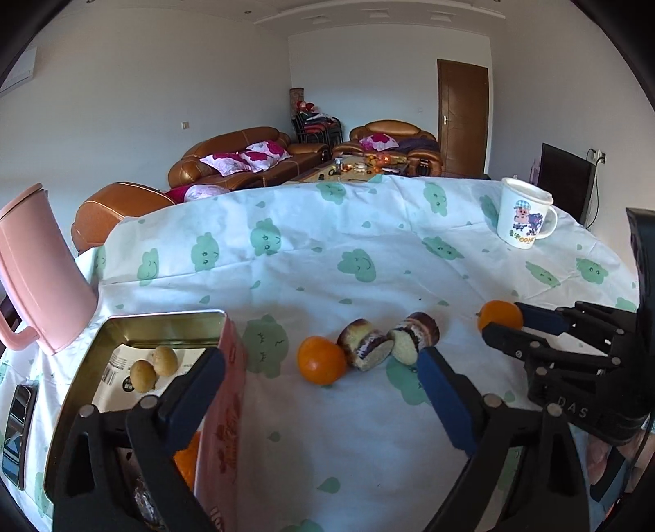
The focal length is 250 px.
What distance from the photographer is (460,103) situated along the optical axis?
112.00 inches

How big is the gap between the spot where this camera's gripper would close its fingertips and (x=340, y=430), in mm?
70

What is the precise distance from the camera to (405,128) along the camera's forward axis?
317.9 cm

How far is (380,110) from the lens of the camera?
3.385 m

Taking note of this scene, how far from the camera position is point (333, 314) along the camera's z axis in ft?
0.764

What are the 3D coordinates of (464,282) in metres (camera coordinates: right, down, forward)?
(0.167, 0.004, 0.254)

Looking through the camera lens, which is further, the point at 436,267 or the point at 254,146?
the point at 254,146

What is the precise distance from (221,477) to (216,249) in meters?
0.297

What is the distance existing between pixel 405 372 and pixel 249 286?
189mm

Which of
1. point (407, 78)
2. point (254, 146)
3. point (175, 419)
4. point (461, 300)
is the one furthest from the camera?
point (407, 78)

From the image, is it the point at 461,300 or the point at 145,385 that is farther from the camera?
the point at 461,300

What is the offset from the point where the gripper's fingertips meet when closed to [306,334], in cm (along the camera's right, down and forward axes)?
(-1.2, 1.4, 8.5)

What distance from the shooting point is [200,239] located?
335 millimetres

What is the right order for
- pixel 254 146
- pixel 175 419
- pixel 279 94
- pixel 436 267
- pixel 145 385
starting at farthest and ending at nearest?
pixel 279 94 > pixel 254 146 > pixel 436 267 > pixel 145 385 > pixel 175 419

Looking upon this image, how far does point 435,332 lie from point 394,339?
3.4 centimetres

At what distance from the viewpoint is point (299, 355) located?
0.574 feet

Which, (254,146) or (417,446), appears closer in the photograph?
(417,446)

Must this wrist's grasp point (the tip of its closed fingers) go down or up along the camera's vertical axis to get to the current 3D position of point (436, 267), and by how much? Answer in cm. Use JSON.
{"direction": "up", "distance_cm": 5.1}

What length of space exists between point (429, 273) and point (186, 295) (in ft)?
0.954

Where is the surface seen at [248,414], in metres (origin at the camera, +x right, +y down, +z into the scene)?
(-0.052, 0.098, 0.158)

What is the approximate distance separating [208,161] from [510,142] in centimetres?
392.6

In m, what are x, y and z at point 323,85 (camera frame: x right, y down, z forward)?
(0.054, -3.408, 3.423)

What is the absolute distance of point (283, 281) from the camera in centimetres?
27.5

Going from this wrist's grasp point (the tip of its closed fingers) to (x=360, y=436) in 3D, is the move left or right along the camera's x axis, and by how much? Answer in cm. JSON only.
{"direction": "right", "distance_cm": 2.7}

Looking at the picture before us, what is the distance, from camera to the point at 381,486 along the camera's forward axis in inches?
4.38

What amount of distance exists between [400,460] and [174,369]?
0.631 feet

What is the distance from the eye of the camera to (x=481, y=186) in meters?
0.394
